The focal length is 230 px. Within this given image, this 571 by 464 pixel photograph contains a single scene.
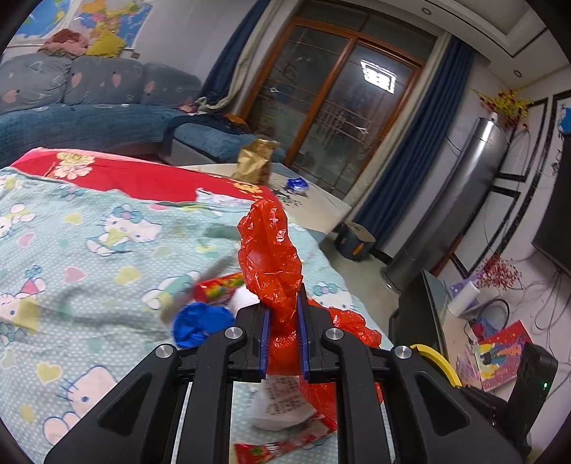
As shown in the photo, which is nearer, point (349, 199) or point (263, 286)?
point (263, 286)

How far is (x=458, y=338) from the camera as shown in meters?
0.72

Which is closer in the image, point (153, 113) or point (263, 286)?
point (263, 286)

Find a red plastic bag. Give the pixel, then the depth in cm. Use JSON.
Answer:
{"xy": [272, 250], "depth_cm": 10.6}

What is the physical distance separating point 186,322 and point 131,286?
0.263 feet

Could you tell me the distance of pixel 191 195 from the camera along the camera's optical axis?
454 millimetres

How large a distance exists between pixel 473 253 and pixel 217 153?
7.103 ft

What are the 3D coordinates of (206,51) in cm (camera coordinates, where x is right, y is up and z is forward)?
(-113.2, 261.1, 231.1)

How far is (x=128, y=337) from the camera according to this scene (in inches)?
6.38

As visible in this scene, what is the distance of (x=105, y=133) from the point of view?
1156 millimetres

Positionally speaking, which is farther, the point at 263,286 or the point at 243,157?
the point at 243,157

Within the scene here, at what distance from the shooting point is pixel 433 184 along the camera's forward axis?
1.82m

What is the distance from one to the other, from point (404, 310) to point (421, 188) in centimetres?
128.5

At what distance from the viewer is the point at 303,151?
8.247 feet

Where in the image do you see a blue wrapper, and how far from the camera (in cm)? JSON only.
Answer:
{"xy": [198, 323], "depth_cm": 19.9}

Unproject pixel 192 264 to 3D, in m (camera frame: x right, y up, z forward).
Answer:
(-0.120, -0.041, 0.271)

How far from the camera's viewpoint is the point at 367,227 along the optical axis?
82.33 inches

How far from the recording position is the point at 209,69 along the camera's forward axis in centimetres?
238.3

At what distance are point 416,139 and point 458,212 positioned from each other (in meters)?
0.74

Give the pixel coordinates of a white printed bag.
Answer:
[281,403]
